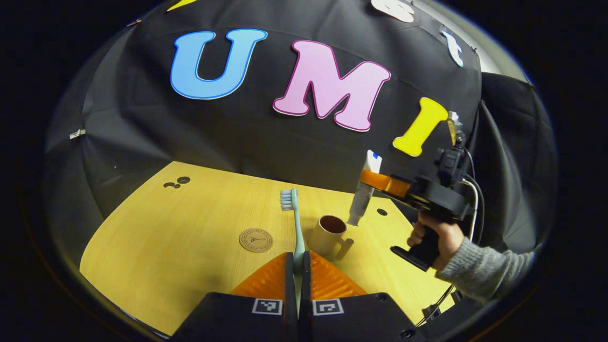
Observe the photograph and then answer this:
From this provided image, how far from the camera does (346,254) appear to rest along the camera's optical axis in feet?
1.42

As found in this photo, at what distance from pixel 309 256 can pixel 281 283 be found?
4.2 centimetres

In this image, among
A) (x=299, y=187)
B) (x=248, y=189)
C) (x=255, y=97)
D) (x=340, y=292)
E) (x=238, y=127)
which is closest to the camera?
(x=340, y=292)

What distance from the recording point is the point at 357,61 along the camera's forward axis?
0.46 m

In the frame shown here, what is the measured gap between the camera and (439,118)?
0.56 m

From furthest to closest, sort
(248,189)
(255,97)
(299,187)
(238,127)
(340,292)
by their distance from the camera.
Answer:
(299,187) > (248,189) > (238,127) > (255,97) > (340,292)

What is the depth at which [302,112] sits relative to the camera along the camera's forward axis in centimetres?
54.9

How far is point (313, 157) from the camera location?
26.34 inches

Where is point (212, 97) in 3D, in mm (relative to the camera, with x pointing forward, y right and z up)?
(460, -297, 279)

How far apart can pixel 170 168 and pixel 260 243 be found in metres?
0.55

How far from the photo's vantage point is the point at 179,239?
12.42 inches

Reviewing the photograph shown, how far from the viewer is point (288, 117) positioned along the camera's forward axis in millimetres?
555

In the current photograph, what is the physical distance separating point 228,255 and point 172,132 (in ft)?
1.83

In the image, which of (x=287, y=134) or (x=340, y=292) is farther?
(x=287, y=134)

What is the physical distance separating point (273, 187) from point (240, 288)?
24.63 inches

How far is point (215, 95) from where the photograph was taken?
18.02 inches

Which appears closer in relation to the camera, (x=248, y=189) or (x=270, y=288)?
(x=270, y=288)

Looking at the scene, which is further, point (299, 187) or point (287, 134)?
point (299, 187)

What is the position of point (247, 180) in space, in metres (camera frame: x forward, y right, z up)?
(0.693, -0.235, -0.042)

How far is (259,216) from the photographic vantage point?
510 millimetres

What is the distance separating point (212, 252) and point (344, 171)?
23.40 inches

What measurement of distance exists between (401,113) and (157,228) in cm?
92.5

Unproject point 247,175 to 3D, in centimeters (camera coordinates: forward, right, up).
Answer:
(73.3, -24.9, -2.0)
